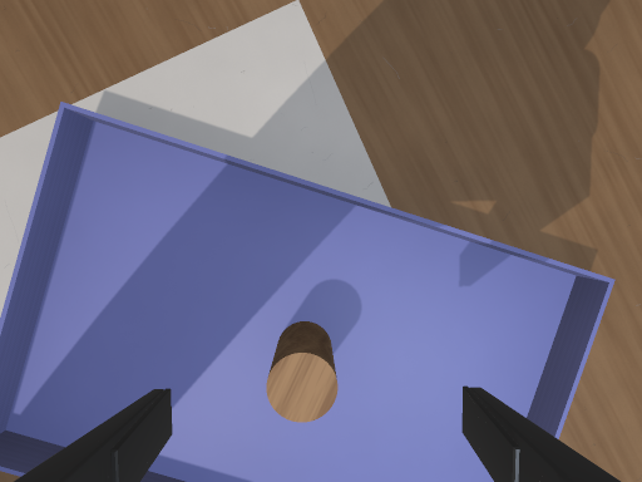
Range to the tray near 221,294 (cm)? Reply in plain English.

The tray near 221,294 lies at roughly 21.2 cm from the camera.

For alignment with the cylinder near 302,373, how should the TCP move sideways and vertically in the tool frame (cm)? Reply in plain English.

In the wrist camera view, aligning the jaws with the cylinder near 302,373 takes a move of 0.6 cm to the left and 0.1 cm up.

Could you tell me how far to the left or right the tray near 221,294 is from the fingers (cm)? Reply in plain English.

With respect to the gripper tips, the lateral displacement of the tray near 221,294 is 5.5 cm to the left.

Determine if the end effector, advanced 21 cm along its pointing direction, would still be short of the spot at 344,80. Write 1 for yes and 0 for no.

0

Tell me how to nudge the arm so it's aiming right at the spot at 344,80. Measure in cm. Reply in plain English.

To aim the arm at the spot at 344,80, jog it 1.4 cm to the right and 14.5 cm up.

